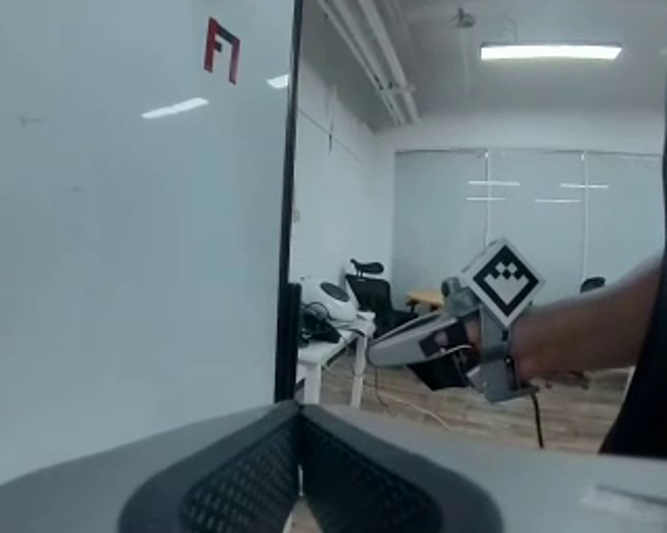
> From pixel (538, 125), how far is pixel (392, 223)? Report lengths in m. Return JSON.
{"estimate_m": 2.00}
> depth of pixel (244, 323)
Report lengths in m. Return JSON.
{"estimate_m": 0.34}
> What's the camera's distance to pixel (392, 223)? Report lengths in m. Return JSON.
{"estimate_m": 3.79}
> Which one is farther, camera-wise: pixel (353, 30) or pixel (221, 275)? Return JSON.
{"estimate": "pixel (353, 30)"}
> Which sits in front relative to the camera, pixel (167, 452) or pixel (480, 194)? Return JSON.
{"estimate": "pixel (167, 452)"}
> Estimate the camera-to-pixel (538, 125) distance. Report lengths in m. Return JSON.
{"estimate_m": 3.03}
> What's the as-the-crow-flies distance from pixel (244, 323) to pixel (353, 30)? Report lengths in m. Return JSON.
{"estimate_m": 2.38}
